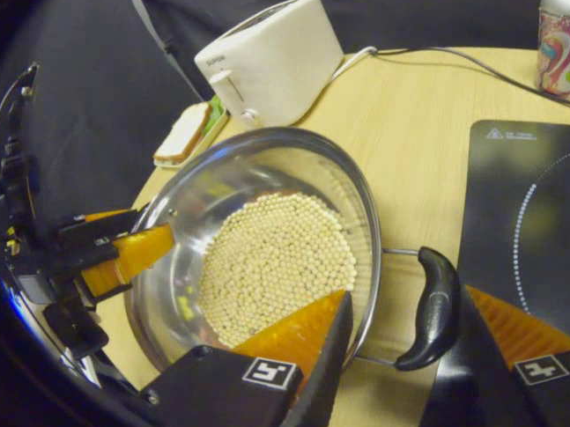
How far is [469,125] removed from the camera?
250 millimetres

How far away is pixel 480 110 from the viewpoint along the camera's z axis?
25.3 centimetres

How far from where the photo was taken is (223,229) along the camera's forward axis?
29.4 cm

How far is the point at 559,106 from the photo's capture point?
0.634ft

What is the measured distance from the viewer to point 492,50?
30.1 centimetres

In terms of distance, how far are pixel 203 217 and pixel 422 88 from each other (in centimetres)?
33.4

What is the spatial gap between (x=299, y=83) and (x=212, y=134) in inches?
7.88

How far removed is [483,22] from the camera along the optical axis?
1.077 feet

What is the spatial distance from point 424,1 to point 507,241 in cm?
54.4

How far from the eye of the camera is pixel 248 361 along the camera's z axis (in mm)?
85

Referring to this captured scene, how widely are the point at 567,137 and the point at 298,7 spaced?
399mm

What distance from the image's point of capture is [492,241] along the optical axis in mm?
146

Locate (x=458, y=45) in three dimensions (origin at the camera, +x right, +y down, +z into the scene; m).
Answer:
(0.319, -0.395, 0.407)

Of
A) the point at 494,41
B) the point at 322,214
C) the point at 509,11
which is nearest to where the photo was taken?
the point at 322,214

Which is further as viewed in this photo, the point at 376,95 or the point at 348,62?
the point at 348,62

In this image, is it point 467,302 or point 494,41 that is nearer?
point 467,302

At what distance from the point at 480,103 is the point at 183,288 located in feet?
1.355

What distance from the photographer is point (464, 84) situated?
289mm

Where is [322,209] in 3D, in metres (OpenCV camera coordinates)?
(0.032, -0.004, 0.242)

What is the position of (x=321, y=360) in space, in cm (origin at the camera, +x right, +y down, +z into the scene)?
(0.7, 5.8, 8.8)

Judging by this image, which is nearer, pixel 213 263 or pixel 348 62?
pixel 213 263

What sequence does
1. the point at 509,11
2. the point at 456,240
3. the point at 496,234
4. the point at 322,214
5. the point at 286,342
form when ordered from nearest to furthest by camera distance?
the point at 286,342 → the point at 496,234 → the point at 456,240 → the point at 322,214 → the point at 509,11

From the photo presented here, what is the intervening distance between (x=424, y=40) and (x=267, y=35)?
37.5 centimetres
